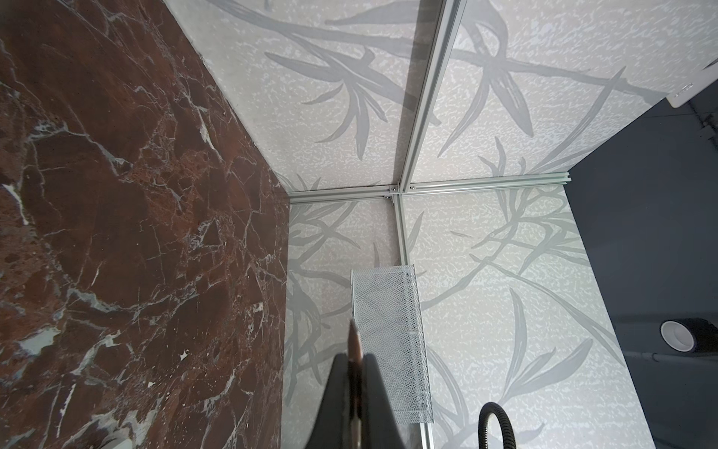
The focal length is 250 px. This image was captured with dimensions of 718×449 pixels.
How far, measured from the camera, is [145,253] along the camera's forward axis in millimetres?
269

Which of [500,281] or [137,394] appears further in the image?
[500,281]

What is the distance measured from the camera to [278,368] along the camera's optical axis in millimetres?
638

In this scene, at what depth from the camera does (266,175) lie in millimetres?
627

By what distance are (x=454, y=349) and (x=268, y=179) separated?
679 millimetres

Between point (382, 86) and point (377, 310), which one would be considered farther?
point (377, 310)

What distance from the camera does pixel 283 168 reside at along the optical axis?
737 mm

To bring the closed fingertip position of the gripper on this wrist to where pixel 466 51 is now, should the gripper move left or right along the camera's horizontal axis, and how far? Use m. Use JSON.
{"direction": "right", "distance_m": 0.196}

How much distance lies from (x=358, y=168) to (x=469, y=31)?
42.0 cm

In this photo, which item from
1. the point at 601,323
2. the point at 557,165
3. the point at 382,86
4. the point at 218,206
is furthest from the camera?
the point at 557,165

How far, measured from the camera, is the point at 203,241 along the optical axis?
1.211ft

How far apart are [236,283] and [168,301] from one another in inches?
6.23

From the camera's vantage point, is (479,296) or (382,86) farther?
(479,296)

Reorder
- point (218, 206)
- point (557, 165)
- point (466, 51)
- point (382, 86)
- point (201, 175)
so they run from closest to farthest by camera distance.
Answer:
point (201, 175) < point (218, 206) < point (466, 51) < point (382, 86) < point (557, 165)

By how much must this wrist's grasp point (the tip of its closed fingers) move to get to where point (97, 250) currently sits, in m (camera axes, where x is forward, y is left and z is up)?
(0.127, 0.228, 0.029)

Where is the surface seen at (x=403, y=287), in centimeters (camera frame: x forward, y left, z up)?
(73.6, -13.4, -17.4)

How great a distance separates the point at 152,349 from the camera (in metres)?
0.270

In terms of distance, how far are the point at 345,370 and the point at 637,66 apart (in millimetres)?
770

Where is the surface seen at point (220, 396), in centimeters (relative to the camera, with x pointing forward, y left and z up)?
(38.5, 21.0, -24.8)

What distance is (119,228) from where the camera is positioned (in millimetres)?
243

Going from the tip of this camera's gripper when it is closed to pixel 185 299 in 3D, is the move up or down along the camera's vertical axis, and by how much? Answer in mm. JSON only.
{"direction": "down", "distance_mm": 41}

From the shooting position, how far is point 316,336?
74.9 cm

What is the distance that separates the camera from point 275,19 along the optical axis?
0.385 metres

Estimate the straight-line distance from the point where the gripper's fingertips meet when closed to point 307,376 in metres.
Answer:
0.729

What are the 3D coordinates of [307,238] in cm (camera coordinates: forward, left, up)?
(84.1, 16.7, -4.6)

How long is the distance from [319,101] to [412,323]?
1.913 ft

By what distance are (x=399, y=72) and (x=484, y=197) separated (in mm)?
556
